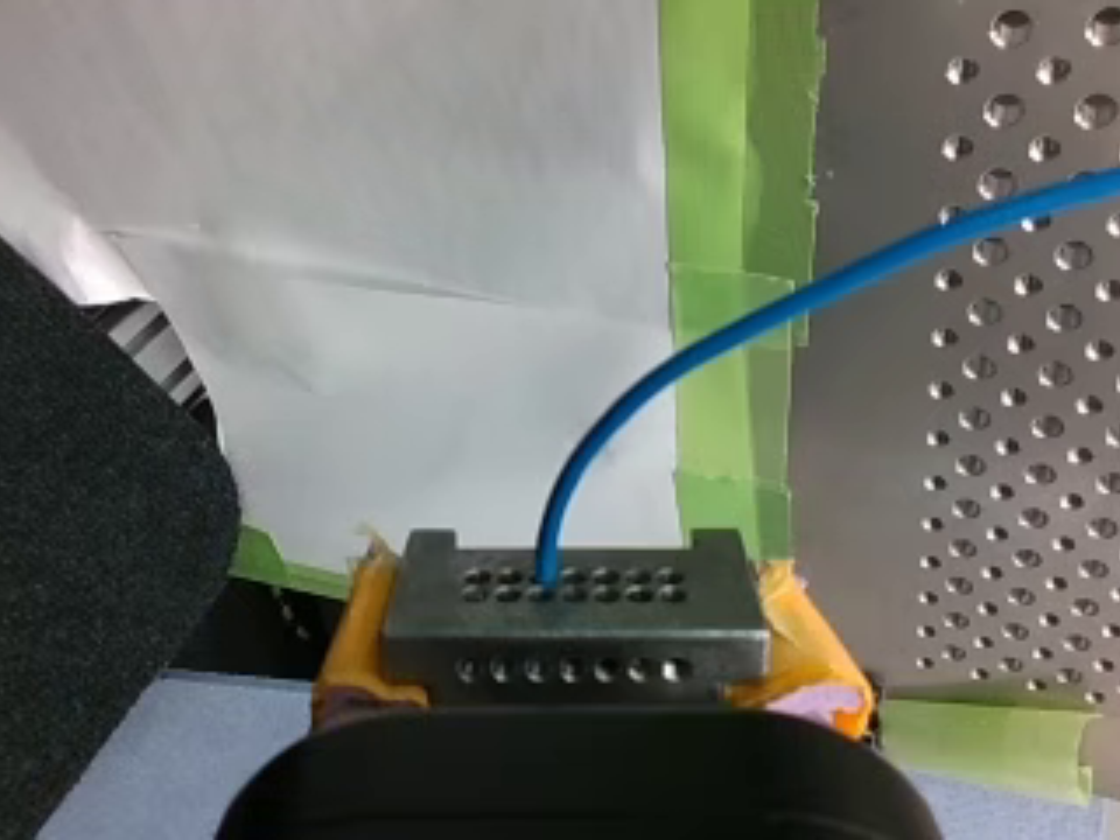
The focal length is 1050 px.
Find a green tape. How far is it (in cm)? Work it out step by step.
Position in the image: (1006, 747)
Edges: (884, 744), (1080, 758)
Apparent size = sqrt((1080 - 884)^2 + (758 - 744)^2) = 196 px
True size: about 7.5 cm
Depth = focal length * true size / apparent size = 1050 * 7.5 / 196 = 40.2 cm
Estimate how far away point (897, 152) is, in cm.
27.2
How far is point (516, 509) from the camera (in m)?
0.450
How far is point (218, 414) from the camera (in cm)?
52.9
